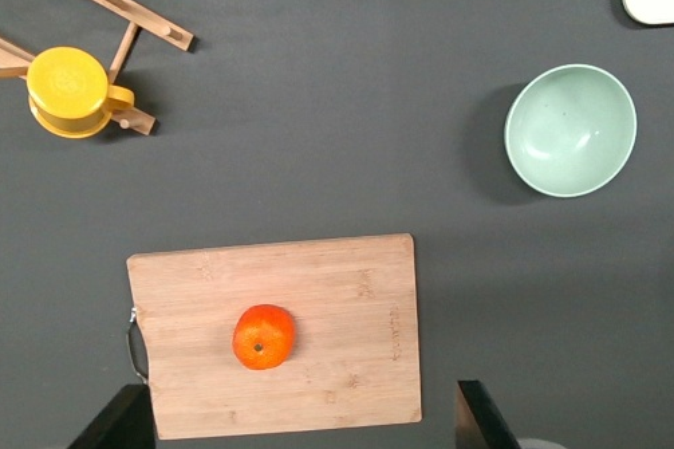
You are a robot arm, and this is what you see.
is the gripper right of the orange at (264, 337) Yes
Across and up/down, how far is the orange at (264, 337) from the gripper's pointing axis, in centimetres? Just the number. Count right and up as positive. (-7.1, -9.8)
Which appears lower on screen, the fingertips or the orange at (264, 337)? The fingertips
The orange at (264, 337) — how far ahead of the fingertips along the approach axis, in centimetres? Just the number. 38.9
